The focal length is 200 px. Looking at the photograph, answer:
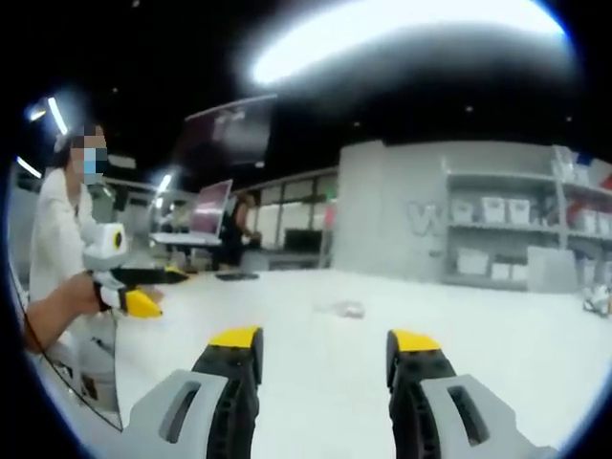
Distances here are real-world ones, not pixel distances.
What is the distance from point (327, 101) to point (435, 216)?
7.071 ft

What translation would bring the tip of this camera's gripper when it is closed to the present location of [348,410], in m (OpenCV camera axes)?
(0.018, 0.113, 0.015)

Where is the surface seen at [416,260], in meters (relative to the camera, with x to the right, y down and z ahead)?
(1.326, 0.312, 2.528)

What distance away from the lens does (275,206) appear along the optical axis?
4823mm

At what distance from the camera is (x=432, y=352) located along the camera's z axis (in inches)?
2.77

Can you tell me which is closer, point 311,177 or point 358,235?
point 358,235

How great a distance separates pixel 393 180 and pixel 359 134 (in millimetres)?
948

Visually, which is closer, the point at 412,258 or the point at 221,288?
the point at 221,288

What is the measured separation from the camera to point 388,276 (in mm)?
2691

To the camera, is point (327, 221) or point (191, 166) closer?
point (191, 166)

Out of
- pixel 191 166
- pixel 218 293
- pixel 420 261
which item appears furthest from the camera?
pixel 420 261

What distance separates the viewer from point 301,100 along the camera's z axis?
2328 mm

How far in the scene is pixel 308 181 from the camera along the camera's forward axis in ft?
14.53

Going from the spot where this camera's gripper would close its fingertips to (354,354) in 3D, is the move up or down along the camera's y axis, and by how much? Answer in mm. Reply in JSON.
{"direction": "down", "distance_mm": 120}

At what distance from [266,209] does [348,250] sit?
276.5 cm

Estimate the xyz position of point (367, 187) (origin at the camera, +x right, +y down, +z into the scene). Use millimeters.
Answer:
(747, -758, 2977)

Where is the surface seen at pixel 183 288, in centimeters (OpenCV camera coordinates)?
(-37.3, 13.9, 45.7)

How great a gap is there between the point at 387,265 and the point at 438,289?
6.356 feet

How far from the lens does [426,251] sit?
2.47m

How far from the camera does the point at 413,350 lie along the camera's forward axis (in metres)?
0.07

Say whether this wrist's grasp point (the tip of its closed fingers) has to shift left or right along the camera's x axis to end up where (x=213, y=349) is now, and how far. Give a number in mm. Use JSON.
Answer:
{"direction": "left", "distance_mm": 56}

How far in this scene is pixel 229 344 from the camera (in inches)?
2.99

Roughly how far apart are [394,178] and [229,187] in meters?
2.67

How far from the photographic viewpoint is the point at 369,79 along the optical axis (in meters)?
1.79

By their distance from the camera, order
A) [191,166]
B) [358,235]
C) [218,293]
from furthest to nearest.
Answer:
[358,235] → [191,166] → [218,293]

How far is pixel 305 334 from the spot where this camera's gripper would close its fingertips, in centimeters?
23.4

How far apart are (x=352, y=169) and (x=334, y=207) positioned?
0.70 meters
